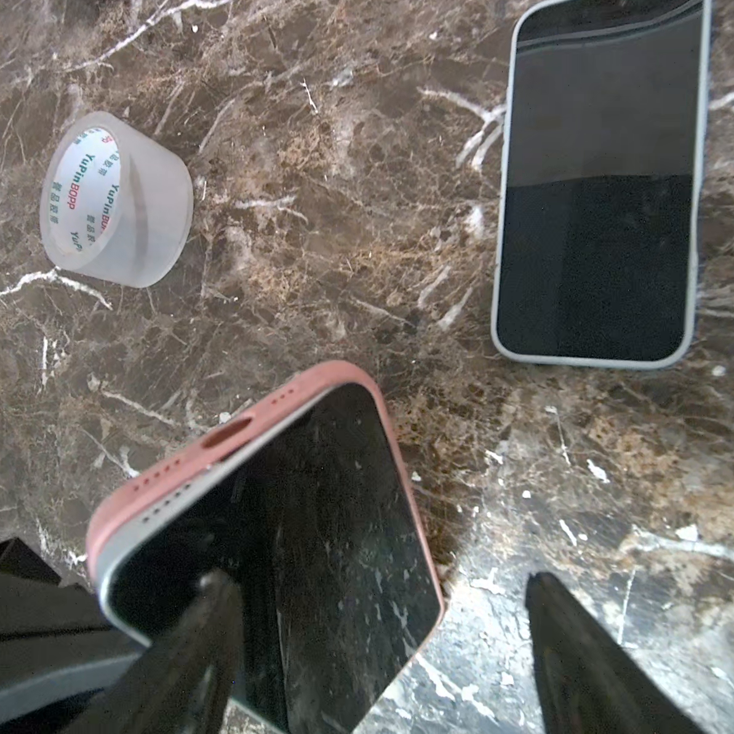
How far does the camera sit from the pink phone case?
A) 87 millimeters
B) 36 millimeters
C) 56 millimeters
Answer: A)
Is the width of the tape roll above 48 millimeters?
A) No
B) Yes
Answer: B)
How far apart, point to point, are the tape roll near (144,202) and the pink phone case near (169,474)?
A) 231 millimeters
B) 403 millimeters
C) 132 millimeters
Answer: A)
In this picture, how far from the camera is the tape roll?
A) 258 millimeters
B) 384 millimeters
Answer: A)
